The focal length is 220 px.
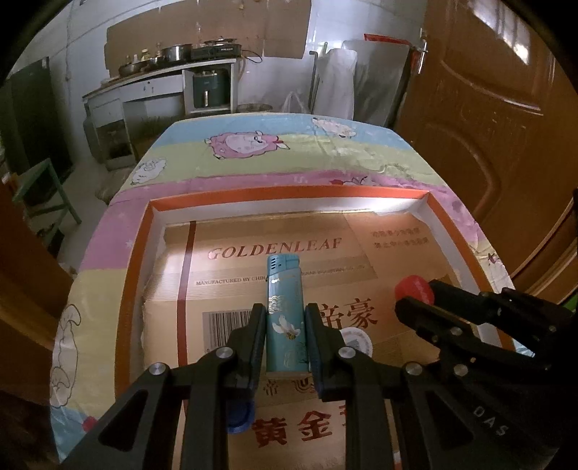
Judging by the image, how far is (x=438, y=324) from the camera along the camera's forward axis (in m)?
0.10

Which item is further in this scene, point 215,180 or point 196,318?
point 215,180

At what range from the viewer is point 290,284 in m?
0.13

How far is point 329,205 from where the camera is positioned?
21.1cm

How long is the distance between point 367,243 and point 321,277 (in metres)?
0.06

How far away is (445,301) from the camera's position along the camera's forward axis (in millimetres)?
125

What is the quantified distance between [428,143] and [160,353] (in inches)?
37.89

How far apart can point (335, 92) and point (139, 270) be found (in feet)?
4.40

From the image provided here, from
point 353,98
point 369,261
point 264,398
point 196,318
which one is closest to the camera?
point 264,398

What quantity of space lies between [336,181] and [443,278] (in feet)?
0.55

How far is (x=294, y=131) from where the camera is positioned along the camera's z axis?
0.35m

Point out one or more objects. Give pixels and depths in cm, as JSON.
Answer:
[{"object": "blue cap", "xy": [238, 421], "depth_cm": 9.3}, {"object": "striped cartoon-sheep cloth", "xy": [275, 159], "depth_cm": 28.2}, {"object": "shallow orange-rimmed box", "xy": [289, 191], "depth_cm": 19.2}, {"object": "teal lighter", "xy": [284, 300], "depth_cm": 12.3}]

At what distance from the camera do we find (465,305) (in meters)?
0.11

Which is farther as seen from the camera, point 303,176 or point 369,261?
point 303,176

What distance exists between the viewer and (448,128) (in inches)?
20.53

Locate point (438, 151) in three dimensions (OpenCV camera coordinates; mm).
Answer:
(552, -367, 604)

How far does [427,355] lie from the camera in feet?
0.44

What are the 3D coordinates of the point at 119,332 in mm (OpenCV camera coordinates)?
(-101, 48, 99)
